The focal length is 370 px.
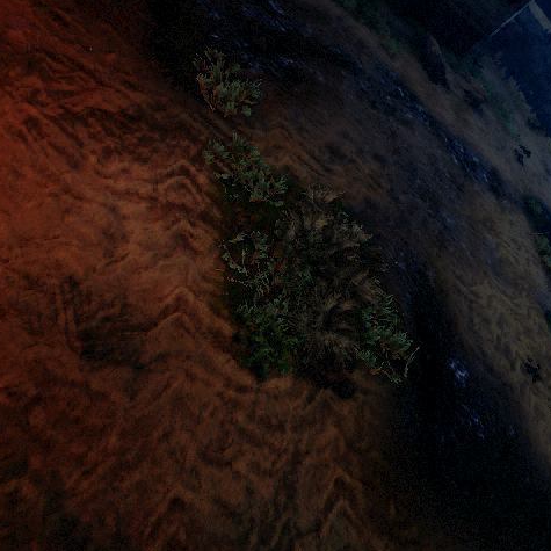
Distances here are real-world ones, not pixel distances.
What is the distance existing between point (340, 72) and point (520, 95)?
15.1m

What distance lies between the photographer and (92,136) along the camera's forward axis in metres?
3.10

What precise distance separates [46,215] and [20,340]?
0.94 m

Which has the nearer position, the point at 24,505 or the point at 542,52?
the point at 24,505

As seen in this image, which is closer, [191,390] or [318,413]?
[191,390]

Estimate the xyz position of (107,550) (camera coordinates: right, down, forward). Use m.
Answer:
(-0.96, 1.55, 2.11)

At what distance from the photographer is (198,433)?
8.82 ft

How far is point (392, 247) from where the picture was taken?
524 cm

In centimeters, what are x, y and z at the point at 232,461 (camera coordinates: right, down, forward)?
(-32, 134, 275)

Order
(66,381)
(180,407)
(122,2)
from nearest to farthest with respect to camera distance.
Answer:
(66,381), (180,407), (122,2)

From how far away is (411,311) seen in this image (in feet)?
15.9

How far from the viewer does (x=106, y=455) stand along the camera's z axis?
2.27 metres

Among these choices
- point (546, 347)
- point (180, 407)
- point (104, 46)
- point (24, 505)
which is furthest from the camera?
point (546, 347)

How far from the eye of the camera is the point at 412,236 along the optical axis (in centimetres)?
573

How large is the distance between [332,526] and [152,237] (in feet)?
8.79

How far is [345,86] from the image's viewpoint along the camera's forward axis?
681 centimetres

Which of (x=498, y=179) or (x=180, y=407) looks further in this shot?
(x=498, y=179)

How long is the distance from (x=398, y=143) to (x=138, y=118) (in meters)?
5.30

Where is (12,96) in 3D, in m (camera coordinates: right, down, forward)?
(-2.13, -1.44, 2.79)

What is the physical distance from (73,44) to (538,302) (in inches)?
347

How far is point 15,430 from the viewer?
2.05 m

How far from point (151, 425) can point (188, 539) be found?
722 mm

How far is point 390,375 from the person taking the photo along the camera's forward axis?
4137 mm
